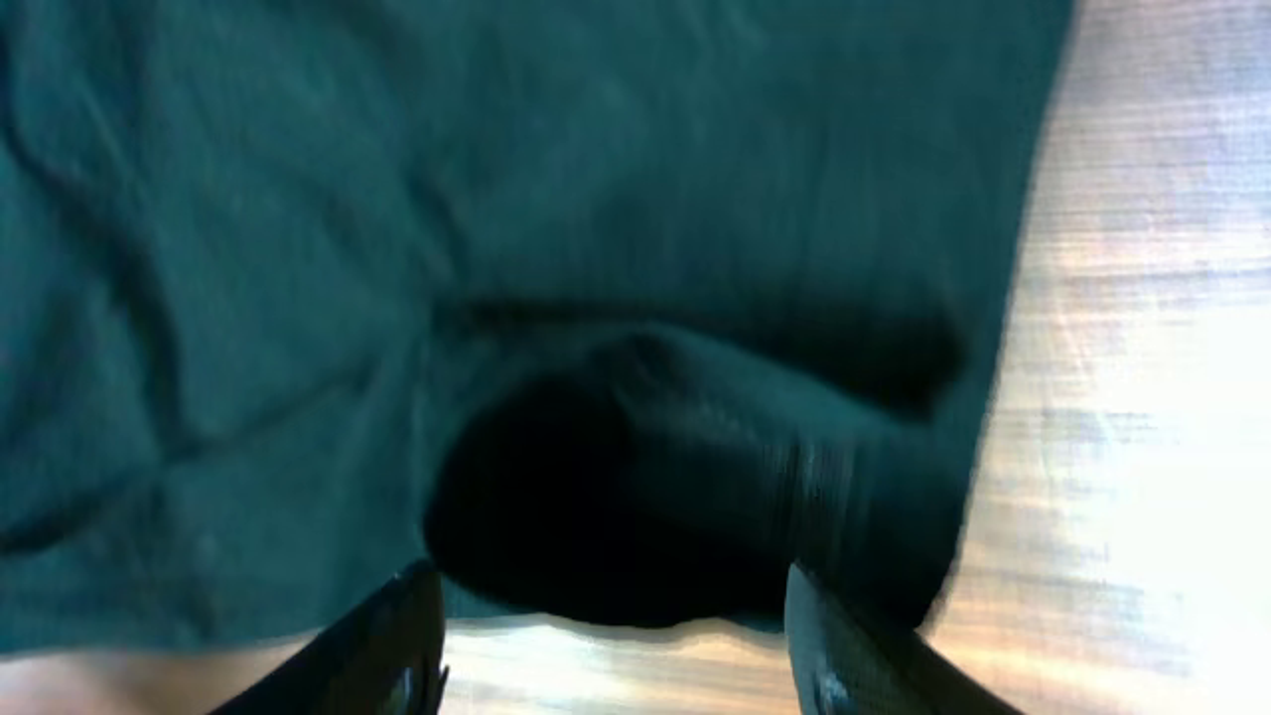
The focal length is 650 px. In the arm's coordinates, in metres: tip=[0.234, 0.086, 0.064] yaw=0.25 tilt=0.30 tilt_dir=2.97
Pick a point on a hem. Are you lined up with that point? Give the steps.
Hem: at (696, 370)
Where the gripper would land: (711, 406)
Error right in the image ≈ -0.004 m
Error up in the image ≈ 0.009 m
Image right, in the arm's axes = (cos(yaw), sin(yaw)) = (cos(0.25), sin(0.25)) = (0.969, 0.247)
Image up, in the arm's axes = (-sin(yaw), cos(yaw)) = (-0.247, 0.969)
Move = error right × image right + error up × image up = -0.004 × (0.969, 0.247) + 0.009 × (-0.247, 0.969) = (-0.006, 0.008) m
New position = tip + move = (0.234, 0.086) + (-0.006, 0.008) = (0.228, 0.094) m
Distance to move = √((-0.006)² + 0.008²) = 0.010 m
Lined up (within 0.02 m)? 0.010 < 0.02, so yes
